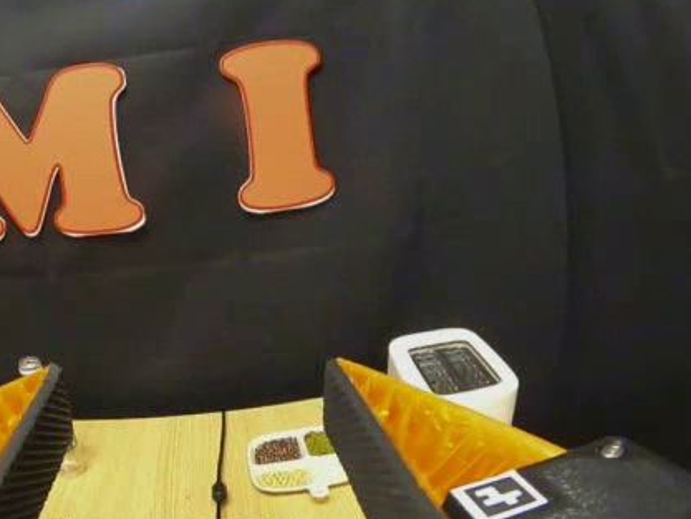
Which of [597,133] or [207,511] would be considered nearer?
[207,511]

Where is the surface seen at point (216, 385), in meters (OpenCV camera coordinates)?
(-0.213, 0.260, 0.910)

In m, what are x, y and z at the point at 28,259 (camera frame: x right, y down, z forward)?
(-0.512, 0.020, 0.766)

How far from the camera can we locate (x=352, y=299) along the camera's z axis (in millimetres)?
927

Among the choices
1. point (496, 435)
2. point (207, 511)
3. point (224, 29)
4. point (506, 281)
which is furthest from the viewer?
point (506, 281)

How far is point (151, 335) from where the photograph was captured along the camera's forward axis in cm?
85.8

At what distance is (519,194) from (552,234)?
12.3cm

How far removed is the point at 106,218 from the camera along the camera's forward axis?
0.788 meters

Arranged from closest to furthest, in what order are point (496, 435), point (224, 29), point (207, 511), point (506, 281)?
point (496, 435) → point (207, 511) → point (224, 29) → point (506, 281)

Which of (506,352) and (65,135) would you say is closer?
(65,135)

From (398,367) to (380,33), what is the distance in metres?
0.606

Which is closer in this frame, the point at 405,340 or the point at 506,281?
the point at 405,340

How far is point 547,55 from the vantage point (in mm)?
933

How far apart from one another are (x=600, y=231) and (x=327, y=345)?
566mm

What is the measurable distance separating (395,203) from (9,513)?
0.854 meters

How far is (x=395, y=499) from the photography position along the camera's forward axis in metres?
0.095

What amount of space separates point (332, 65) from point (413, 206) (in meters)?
0.304

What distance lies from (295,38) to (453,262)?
1.706 ft

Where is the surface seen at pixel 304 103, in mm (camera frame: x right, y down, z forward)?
(-62, -285, 828)

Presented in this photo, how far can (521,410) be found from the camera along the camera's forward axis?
3.560ft

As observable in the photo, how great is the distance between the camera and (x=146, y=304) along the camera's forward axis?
84.2 cm

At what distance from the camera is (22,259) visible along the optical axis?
0.763 meters

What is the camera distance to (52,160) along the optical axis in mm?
739
